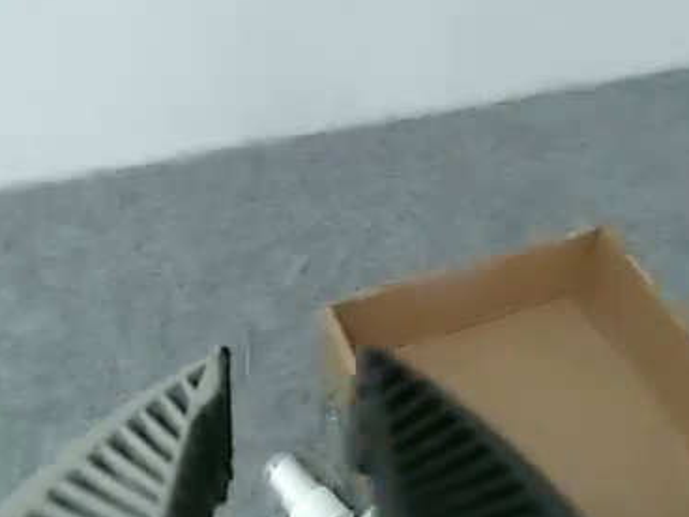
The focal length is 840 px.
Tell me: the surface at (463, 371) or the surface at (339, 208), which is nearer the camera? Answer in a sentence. In the depth comparison of the surface at (463, 371) and the surface at (339, 208), the closer one is the surface at (463, 371).
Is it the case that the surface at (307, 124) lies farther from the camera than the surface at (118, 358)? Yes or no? Yes.
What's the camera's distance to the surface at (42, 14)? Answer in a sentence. The surface at (42, 14) has a depth from the camera of 458mm.
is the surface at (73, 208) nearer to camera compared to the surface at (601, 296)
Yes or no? No.
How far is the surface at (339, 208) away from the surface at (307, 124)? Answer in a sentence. distance from the surface at (339, 208) to the surface at (307, 124) is roughly 88mm
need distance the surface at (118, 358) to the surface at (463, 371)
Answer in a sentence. Taking depth into account, the surface at (118, 358) and the surface at (463, 371) are 178mm apart.
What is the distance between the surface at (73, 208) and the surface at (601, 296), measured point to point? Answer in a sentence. distance from the surface at (73, 208) to the surface at (601, 296) is roughly 313mm
